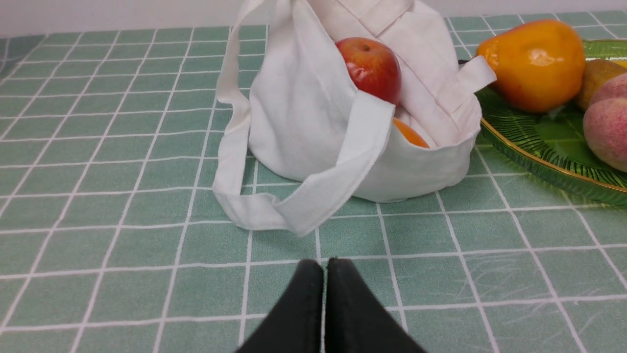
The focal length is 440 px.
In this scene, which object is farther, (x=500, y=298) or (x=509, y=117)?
(x=509, y=117)

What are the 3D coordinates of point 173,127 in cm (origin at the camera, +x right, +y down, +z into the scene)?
(-13.1, -5.0, 41.0)

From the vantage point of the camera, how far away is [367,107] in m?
0.254

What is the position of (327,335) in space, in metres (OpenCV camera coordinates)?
(0.003, 0.037, 0.107)

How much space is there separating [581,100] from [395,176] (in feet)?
0.731

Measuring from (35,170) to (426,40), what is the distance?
357 millimetres

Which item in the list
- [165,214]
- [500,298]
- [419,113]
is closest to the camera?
[500,298]

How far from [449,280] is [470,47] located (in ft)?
1.134

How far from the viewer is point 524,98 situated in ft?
1.279

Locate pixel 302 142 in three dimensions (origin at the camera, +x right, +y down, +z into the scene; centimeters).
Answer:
(-0.9, -2.8, 31.5)

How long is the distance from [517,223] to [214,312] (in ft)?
0.701

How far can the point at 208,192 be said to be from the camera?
34.3cm

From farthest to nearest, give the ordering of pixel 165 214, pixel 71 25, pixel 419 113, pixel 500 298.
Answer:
pixel 71 25 → pixel 419 113 → pixel 165 214 → pixel 500 298

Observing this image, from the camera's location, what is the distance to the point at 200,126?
0.411 meters

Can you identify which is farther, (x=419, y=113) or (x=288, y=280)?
(x=419, y=113)

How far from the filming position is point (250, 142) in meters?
0.368

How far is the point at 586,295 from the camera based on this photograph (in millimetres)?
269

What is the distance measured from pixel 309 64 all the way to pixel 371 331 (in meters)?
0.246

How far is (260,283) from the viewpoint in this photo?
279 millimetres

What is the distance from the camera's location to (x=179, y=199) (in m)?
0.338

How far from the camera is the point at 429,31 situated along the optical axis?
0.410m

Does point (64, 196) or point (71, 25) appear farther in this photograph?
point (71, 25)

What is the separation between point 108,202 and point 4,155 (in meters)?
0.126
